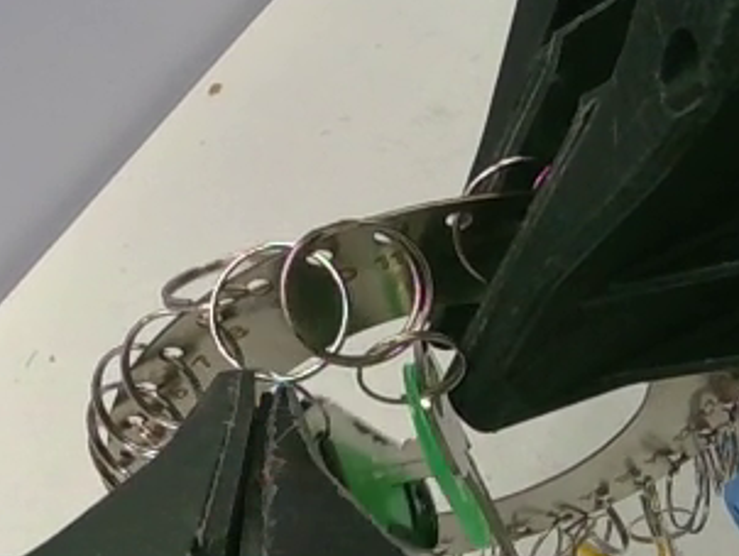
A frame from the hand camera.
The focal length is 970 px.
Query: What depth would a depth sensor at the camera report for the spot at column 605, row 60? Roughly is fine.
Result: 0.14 metres.
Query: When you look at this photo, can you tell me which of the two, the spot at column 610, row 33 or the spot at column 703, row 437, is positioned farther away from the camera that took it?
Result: The spot at column 703, row 437.
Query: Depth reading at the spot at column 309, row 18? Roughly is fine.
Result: 0.82 metres.
